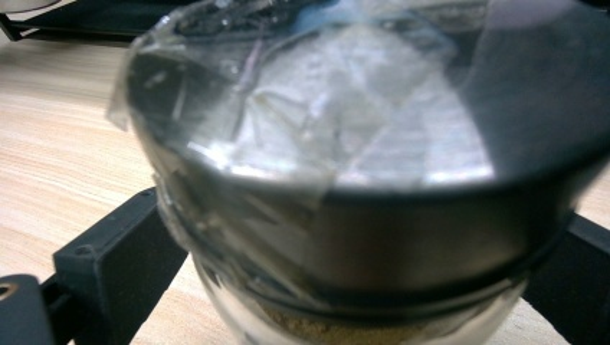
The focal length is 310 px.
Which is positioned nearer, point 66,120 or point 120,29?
point 66,120

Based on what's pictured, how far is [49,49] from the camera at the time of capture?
356 mm

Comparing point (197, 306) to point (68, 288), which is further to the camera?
point (197, 306)

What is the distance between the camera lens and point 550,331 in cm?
11.4

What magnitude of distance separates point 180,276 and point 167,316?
1.8cm

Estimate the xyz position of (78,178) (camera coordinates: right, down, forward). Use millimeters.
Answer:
(-142, 4, 194)

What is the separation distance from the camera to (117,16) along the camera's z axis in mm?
372

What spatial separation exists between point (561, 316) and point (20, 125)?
13.24 inches

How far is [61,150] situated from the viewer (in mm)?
218

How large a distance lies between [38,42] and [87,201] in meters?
0.328

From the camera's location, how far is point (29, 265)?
0.152m

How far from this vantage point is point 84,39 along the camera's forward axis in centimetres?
37.0

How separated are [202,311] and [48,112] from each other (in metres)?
0.235

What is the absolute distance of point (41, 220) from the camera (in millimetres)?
173

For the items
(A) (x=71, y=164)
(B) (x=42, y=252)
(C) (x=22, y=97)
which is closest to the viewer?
(B) (x=42, y=252)

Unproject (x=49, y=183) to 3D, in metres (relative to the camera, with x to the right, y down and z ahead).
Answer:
(-0.159, 0.007, 0.194)

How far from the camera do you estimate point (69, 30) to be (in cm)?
35.7
